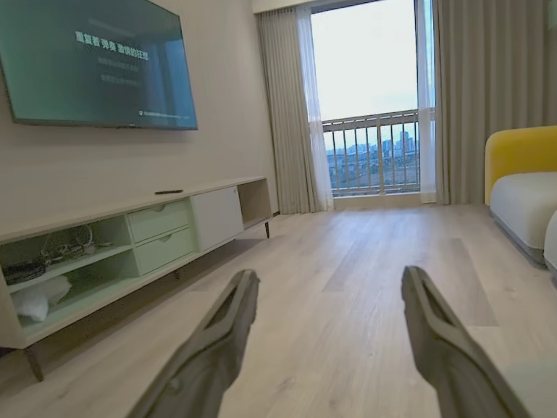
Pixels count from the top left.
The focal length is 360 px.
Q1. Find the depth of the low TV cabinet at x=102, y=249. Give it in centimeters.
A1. Its depth is about 156.6 centimeters.

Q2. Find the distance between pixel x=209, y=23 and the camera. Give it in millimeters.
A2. I'd say 3098 millimeters.

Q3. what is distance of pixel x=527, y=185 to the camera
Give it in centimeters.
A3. Its depth is about 177.1 centimeters.

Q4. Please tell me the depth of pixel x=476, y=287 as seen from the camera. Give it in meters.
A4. 1.437 meters.

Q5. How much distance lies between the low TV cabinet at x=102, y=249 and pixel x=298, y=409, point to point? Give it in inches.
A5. 42.0 inches

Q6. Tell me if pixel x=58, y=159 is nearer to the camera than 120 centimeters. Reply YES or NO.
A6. NO.

